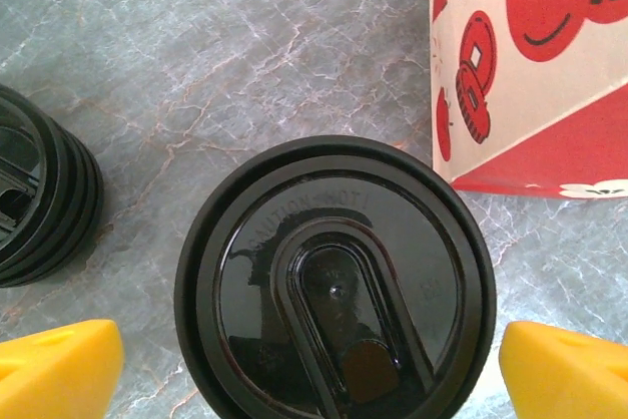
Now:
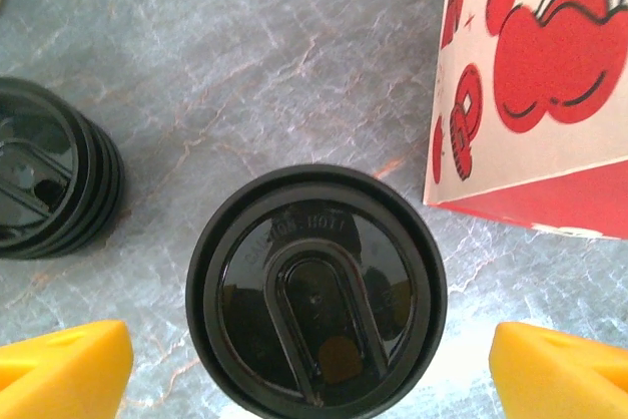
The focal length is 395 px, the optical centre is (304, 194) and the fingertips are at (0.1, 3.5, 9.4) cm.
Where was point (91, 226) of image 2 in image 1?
[66, 240]
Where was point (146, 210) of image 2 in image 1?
[130, 222]
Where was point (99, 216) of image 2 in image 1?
[74, 229]
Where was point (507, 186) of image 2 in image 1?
[541, 129]
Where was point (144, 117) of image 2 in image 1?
[122, 123]
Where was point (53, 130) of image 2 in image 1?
[18, 137]
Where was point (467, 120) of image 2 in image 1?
[478, 75]
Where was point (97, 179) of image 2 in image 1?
[70, 186]
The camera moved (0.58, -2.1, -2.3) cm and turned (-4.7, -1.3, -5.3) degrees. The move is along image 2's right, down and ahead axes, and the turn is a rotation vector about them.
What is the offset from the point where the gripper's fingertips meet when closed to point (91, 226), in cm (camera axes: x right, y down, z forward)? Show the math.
In image 1: (66, 240)
Lens distortion: small
Corrected for the turn = (66, 240) rotated by (4.7, 1.3, 5.3) degrees = (77, 186)
Parallax in y = 186 − 226 = -40 px
Pixels from centre = 186 − 194 = -8 px
Depth = (focal length × move down − pixels from centre × move ahead) / parallax = (395 × (-2.1) − (-8) × (-2.3)) / (-40) = (-829.5 − 18.4) / (-40) = -847.9 / (-40) = 21.2 cm
Right of the camera = (x − centre x) × depth / focal length = (91 − 304) × 21.2 / 395 = -11.4 cm
Down from the camera = (y − centre y) × depth / focal length = (226 − 194) × 21.2 / 395 = 1.7 cm
Offset = (right, down, depth) − fingertips = (-11.4, 1.7, 21.2) − (0.1, 3.5, 9.4) = (-11.5, -1.8, 11.8) cm
Between the fingers? no
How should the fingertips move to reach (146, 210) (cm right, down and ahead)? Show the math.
In image 1: (130, 222)
Lens distortion: small
Corrected for the turn = (130, 222) rotated by (4.7, 1.3, 5.3) degrees = (140, 174)
Parallax in y = 174 − 210 = -36 px
Pixels from centre = 174 − 194 = -20 px
Depth = (focal length × move down − pixels from centre × move ahead) / parallax = (395 × (-2.1) − (-20) × (-2.3)) / (-36) = (-829.5 − 46) / (-36) = -875.5 / (-36) = 24.3 cm
Right of the camera = (x − centre x) × depth / focal length = (146 − 304) × 24.3 / 395 = -9.7 cm
Down from the camera = (y − centre y) × depth / focal length = (210 − 194) × 24.3 / 395 = 1.0 cm
Offset = (right, down, depth) − fingertips = (-9.7, 1.0, 24.3) − (0.1, 3.5, 9.4) = (-9.8, -2.5, 14.9) cm
Between the fingers? no
